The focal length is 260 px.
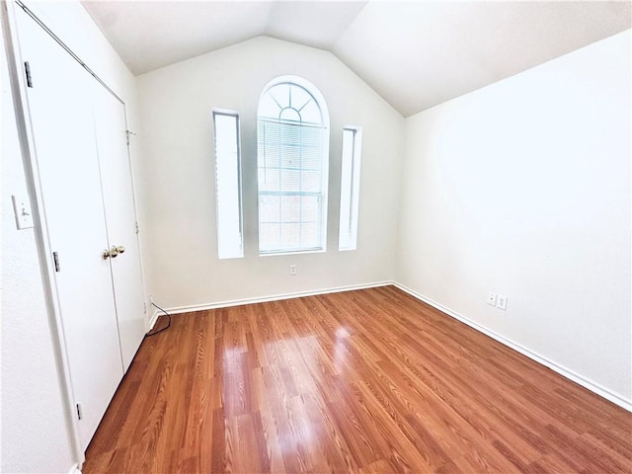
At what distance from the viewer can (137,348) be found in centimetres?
207

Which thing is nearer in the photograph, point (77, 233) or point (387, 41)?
point (77, 233)

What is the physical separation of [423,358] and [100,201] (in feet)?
8.07

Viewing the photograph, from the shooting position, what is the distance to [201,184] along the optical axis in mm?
2627

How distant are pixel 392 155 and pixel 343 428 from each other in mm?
3018

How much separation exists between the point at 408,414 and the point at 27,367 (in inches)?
69.3

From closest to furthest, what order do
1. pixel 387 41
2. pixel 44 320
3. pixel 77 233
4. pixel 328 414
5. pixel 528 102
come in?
1. pixel 44 320
2. pixel 77 233
3. pixel 328 414
4. pixel 528 102
5. pixel 387 41

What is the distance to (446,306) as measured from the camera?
2.86m

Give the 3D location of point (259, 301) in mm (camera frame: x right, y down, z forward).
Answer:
(-666, 758, 3020)

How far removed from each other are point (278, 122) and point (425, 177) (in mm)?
1835

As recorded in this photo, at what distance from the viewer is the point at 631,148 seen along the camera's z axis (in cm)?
152

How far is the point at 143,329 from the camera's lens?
2.23m

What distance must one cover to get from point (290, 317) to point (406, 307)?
52.5 inches

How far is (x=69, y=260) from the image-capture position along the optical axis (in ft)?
3.83

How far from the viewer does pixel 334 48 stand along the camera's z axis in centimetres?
285

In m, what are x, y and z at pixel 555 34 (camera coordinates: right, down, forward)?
(1.57, -1.33, 1.69)

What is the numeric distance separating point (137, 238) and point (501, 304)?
3214 mm

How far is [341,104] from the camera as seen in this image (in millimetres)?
3047

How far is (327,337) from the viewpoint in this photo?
2.31 m

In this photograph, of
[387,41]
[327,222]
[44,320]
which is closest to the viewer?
[44,320]

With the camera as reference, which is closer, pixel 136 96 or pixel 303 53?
pixel 136 96

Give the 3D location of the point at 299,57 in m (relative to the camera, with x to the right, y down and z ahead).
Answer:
(-0.18, -1.96, 2.81)
